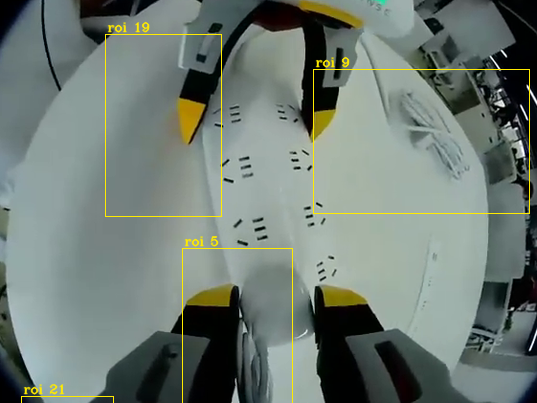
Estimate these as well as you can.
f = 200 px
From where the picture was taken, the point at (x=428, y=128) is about 0.230 m away.
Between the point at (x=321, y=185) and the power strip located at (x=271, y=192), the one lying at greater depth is the point at (x=321, y=185).
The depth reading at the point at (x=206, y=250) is 0.150 m.
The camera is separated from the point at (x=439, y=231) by 0.252 m.
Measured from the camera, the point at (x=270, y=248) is 0.141 m away.
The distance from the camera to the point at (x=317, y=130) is 0.165 m.
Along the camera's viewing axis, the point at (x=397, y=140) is 0.244 m out.
